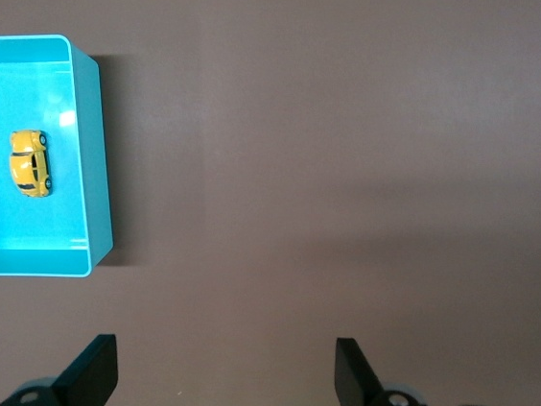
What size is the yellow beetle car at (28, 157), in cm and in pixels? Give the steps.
True span ≈ 10.2 cm
Edges: (25, 130), (33, 195)
Span in pixels = √((33 − 25)² + (195 − 130)²) = 65 px
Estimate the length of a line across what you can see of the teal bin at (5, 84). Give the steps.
True span ≈ 33.1 cm
Edges: (26, 35), (26, 274)
Span in pixels = 274 − 35 = 239 px
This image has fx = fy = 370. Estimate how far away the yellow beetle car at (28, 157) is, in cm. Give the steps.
Depth = focal length × true span ÷ span in pixels = 370 × 10.2 ÷ 65 = 58.1 cm
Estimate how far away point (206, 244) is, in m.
0.610
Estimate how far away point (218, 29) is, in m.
0.543
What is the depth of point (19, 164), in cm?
56.3
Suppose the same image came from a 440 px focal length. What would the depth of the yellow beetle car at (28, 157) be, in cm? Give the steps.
Depth = focal length × true span ÷ span in pixels = 440 × 10.2 ÷ 65 = 69.0 cm
